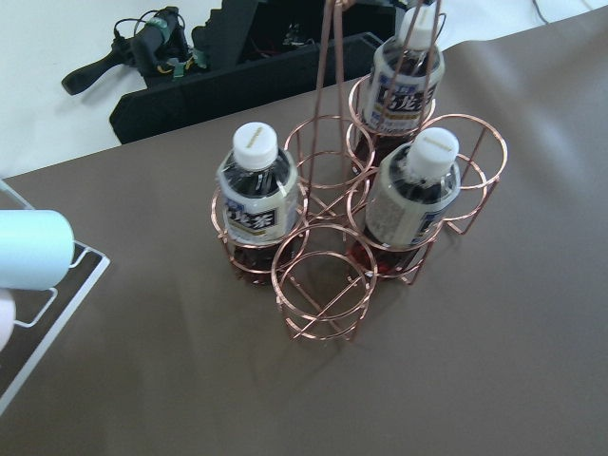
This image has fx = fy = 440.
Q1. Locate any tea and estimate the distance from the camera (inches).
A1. (255, 207), 13.9 inches

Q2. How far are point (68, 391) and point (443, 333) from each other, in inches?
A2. My estimate is 15.4 inches.

